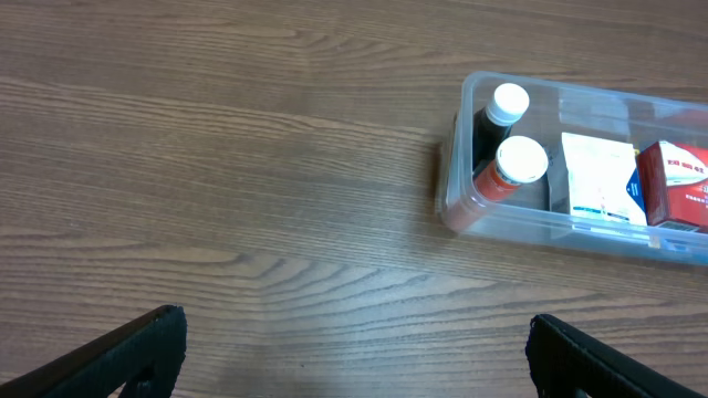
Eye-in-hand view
Input: For alignment with the red box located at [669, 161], would you move the gripper left or right? Format: JSON
Output: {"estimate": "right"}
Input: How do I reposition the tool tip sideways and up or down so it's aimed at the dark white-capped bottle? I need it in meters. Format: JSON Positive means right and down.
Output: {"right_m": 0.12, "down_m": 0.00}
Input: By how much should the gripper move forward to bring its tips level with the dark white-capped bottle? I need it in meters. Format: JSON
Output: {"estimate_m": 0.22}
